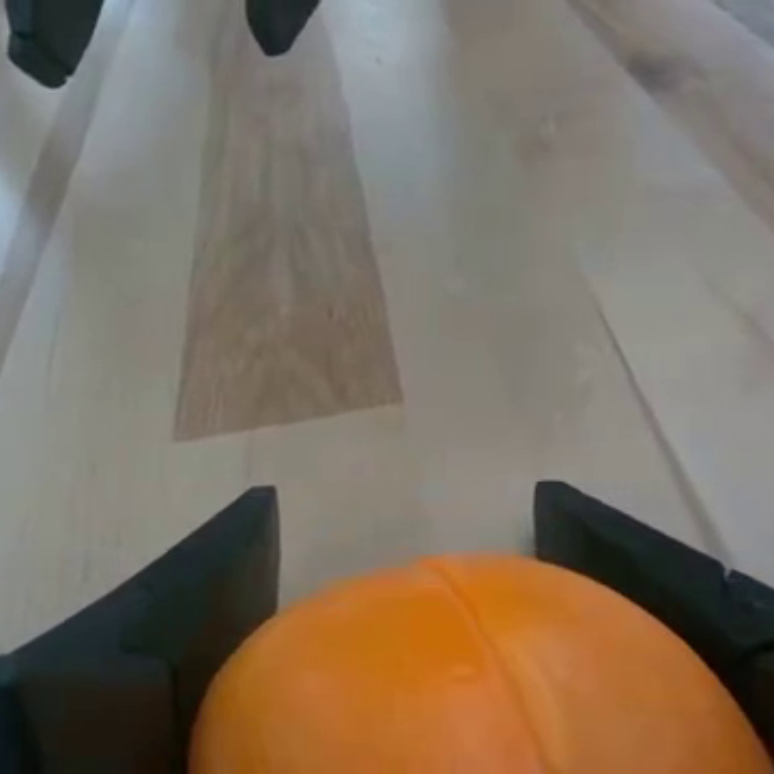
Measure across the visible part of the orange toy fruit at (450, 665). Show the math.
Physical size ≈ 4.2 cm
Edges: (224, 665), (704, 665)
Apparent size = 704 − 224 = 480 px
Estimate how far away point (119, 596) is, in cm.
6.9
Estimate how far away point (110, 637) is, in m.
0.061
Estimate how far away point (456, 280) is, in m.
0.154
